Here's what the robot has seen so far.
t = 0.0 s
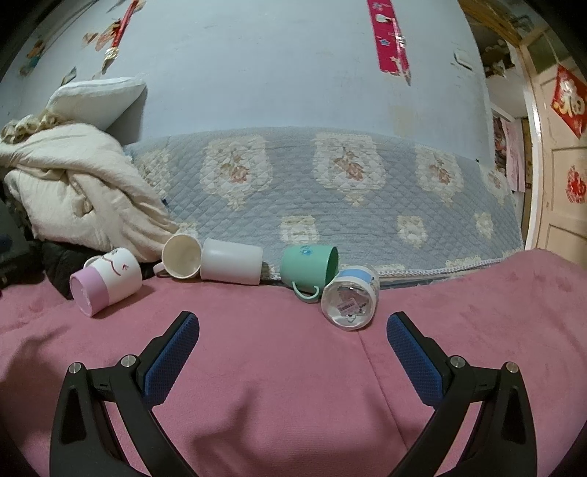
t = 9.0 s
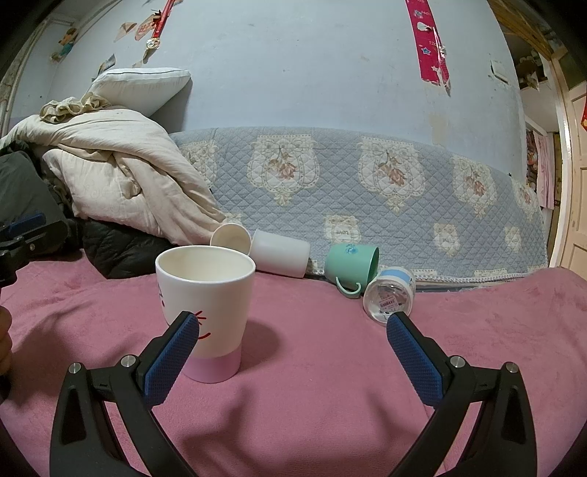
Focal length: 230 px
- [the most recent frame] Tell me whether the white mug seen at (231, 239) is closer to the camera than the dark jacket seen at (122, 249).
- No.
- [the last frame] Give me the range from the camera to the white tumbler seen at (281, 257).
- 416 millimeters.
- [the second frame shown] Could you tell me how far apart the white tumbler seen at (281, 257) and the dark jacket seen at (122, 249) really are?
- 296 millimeters.
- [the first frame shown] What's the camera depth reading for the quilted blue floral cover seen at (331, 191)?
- 533 millimeters.
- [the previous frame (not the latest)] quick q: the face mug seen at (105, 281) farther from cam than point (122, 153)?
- No.
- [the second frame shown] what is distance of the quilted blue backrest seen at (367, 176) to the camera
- 536 millimeters.
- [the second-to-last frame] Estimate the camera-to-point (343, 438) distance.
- 128 millimeters.
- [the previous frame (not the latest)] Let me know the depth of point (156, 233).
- 377 millimeters.
